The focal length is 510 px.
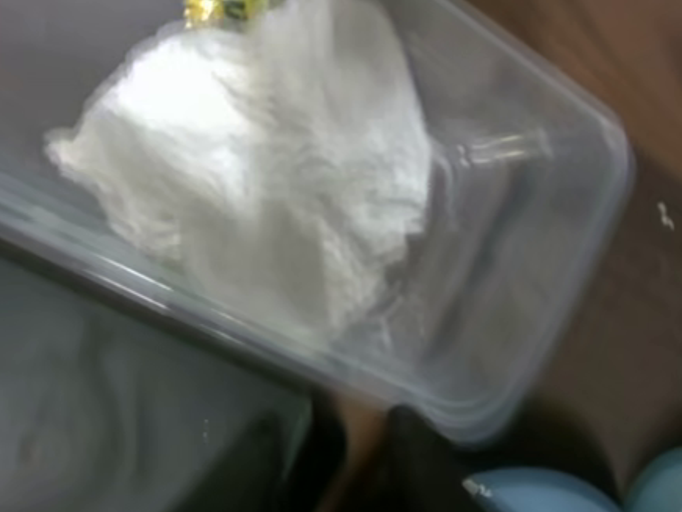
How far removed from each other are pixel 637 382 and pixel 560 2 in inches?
9.52

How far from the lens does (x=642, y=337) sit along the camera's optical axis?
331mm

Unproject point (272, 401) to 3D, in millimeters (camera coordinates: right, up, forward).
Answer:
(-37, -77, 270)

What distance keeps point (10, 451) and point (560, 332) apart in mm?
307

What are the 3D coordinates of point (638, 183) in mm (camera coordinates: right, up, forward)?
(185, 45, 319)

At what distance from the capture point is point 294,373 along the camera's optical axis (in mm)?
272

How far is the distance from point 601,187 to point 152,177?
17.1 cm

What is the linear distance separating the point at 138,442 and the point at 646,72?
36.3 cm

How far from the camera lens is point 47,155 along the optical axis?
0.232m

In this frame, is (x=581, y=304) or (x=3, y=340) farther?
(x=581, y=304)

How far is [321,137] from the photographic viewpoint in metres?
0.208

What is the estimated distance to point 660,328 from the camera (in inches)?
13.16

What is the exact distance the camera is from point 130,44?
23.7 centimetres

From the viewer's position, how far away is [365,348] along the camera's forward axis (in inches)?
11.00

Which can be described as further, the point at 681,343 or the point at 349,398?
the point at 681,343

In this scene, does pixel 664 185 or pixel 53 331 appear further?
pixel 664 185

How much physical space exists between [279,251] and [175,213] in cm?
4.3

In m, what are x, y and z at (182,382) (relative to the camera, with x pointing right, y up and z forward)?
(-0.081, -0.065, 0.258)

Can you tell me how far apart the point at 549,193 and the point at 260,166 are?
120 millimetres

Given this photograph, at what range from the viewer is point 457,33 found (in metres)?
0.189

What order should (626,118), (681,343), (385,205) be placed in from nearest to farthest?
(385,205), (626,118), (681,343)

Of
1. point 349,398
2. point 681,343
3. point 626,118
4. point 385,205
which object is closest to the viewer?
point 385,205

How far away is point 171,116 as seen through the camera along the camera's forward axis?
0.197 metres
